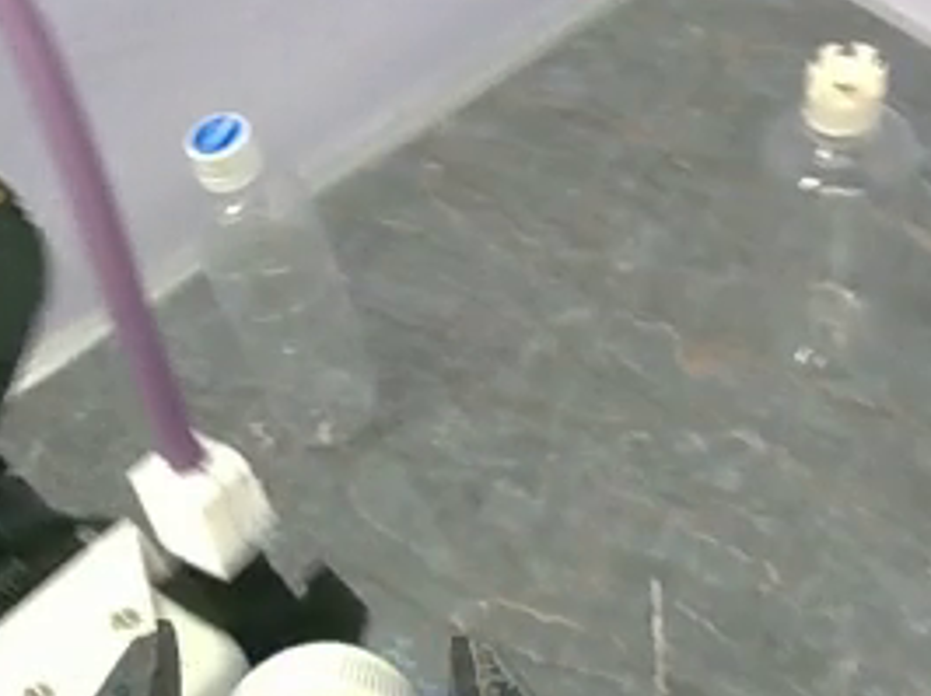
(1) Should a gripper that must stay clear of the round white cap @ (x=848, y=78) avoid moving left from the bottle @ (x=271, y=267), as seen by the camera?
Solution: no
(2) Which of the bottle @ (x=271, y=267) or the round white cap @ (x=848, y=78) would come nearer the other if slid leftward in the camera's view?
Solution: the round white cap
(3) Going from the bottom of the image toward the top, which do you get to later: the round white cap @ (x=848, y=78) or the bottle @ (x=271, y=267)?
Solution: the round white cap
